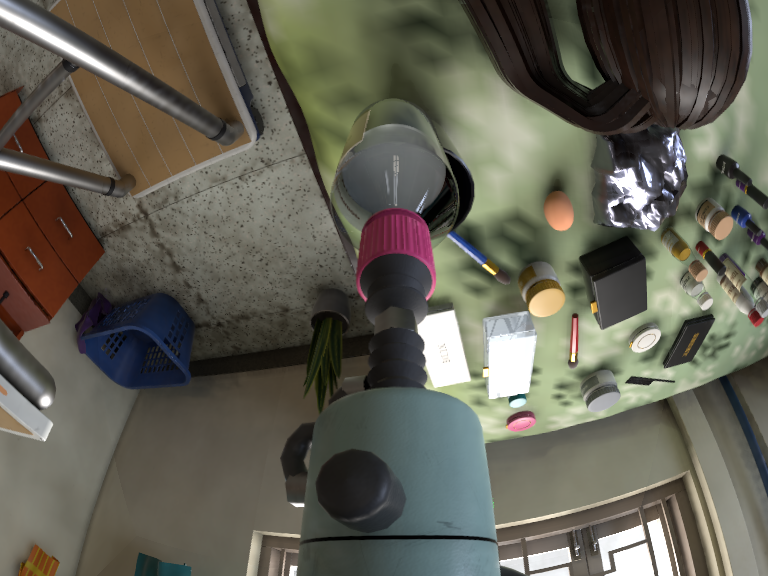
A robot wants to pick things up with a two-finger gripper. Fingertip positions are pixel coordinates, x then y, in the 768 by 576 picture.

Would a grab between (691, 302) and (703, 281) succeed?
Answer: Yes

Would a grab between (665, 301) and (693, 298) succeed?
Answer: No

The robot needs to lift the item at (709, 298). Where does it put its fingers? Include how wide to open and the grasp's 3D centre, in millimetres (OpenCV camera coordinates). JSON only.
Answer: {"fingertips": [[689, 301], [707, 283]], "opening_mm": 47, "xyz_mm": [556, 8, 481]}

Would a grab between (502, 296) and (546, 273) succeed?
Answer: No

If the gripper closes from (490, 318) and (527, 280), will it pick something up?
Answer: No

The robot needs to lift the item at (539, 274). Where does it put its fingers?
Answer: [[516, 299], [564, 276]]

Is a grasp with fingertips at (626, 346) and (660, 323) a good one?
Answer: Yes

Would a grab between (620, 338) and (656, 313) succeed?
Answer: No

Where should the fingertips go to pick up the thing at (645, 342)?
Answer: [[626, 347], [661, 323]]

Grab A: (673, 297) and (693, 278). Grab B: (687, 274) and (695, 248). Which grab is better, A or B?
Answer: B

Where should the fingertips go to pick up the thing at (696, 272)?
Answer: [[681, 272], [700, 251]]

